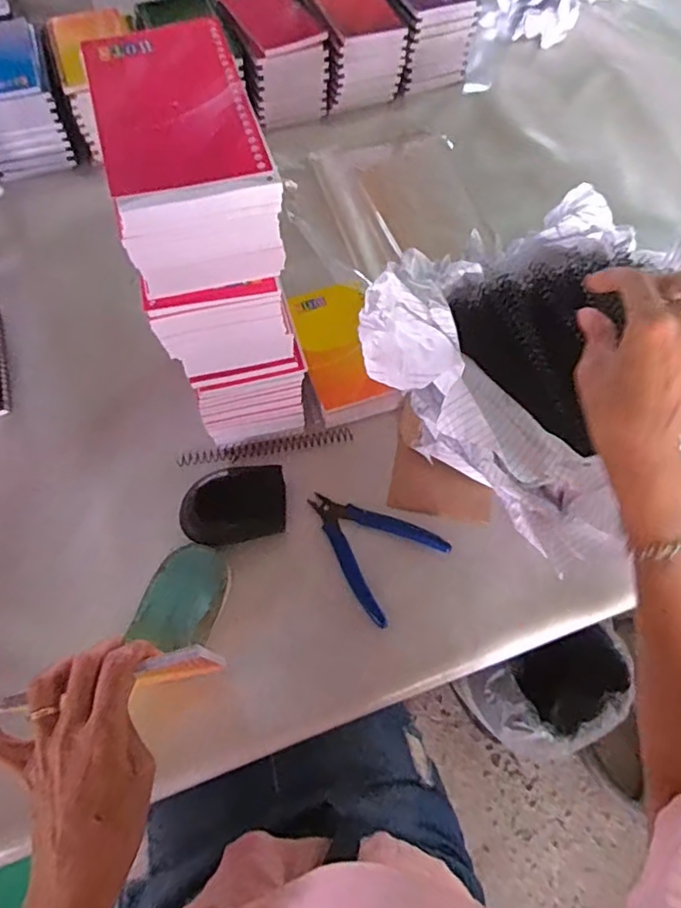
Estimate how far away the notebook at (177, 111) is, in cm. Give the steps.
Endpoints: (160, 27), (193, 188)
Physical size ≈ 8.7 cm
Size in the image = √((193 - 160)² + (188 - 27)²) = 164 px
Focal length ≈ 580 px
Distance = focal length · physical size / size in the image = 580 · 8.7 / 164 = 30.8 cm
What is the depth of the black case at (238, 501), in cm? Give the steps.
Endpoints: (180, 507), (286, 506)
Physical size ≈ 9.2 cm
Size in the image = √((286 - 180)² + (507 - 506)²) = 106 px
Distance = focal length · physical size / size in the image = 580 · 9.2 / 106 = 50.3 cm
